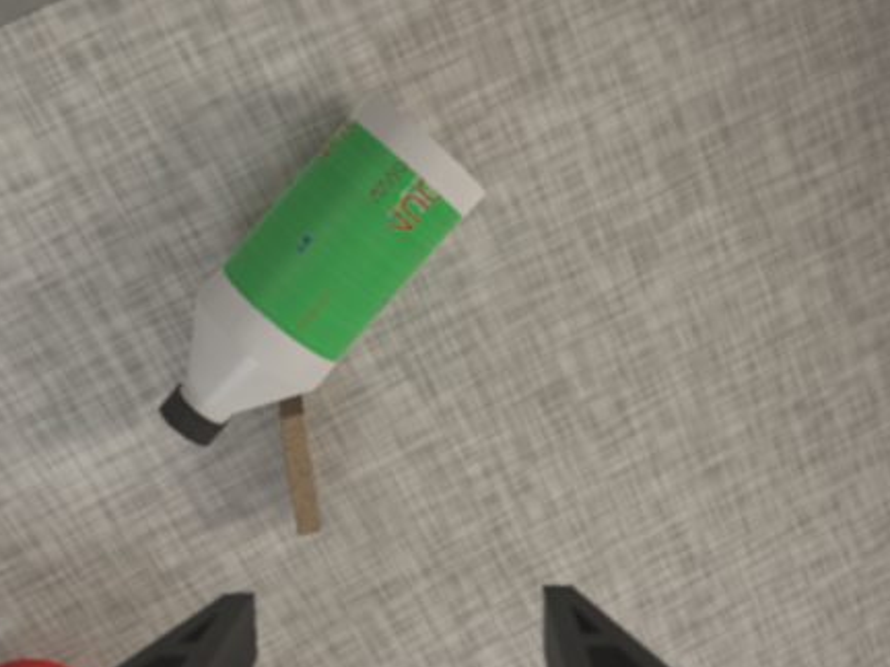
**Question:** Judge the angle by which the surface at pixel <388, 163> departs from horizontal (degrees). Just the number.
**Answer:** 21

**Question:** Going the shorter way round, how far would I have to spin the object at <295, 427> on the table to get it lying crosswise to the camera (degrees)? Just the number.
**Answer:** 84

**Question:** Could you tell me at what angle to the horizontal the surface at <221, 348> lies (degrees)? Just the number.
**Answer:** 41

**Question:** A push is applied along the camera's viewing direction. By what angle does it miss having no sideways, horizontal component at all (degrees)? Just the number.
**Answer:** 18

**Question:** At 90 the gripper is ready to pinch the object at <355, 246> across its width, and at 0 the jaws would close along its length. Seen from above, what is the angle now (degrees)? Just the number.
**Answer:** 47

